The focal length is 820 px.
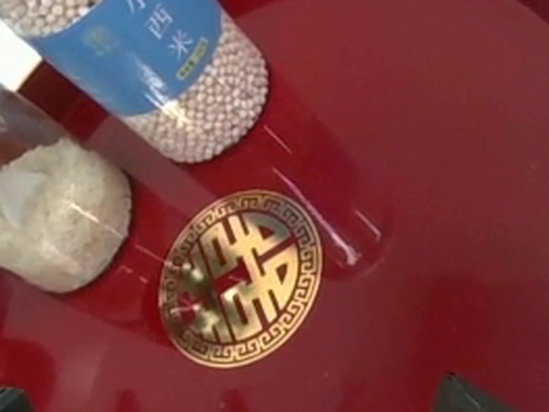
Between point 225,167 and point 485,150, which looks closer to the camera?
point 485,150

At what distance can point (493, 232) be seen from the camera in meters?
0.264

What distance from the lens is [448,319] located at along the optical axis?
0.847ft

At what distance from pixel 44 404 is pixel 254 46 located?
16.7cm

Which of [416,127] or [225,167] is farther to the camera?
[225,167]

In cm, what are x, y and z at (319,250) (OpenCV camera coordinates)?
(1.6, 1.6, 29.3)

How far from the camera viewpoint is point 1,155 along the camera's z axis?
28.7cm

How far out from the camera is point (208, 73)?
0.303 metres

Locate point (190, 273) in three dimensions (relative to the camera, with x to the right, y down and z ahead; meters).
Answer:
(-0.033, 0.027, 0.316)

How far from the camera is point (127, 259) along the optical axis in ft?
1.100

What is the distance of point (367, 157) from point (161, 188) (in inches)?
3.60

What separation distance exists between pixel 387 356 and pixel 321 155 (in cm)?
8.5

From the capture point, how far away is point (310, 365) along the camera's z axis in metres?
0.274

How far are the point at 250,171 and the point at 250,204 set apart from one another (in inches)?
0.58

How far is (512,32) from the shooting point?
291mm

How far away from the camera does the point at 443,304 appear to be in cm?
26.1

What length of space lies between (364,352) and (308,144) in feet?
0.287

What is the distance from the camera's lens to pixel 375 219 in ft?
0.942

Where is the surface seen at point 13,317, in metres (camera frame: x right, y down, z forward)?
(-0.115, 0.049, 0.355)

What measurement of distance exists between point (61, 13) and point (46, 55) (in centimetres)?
2.3
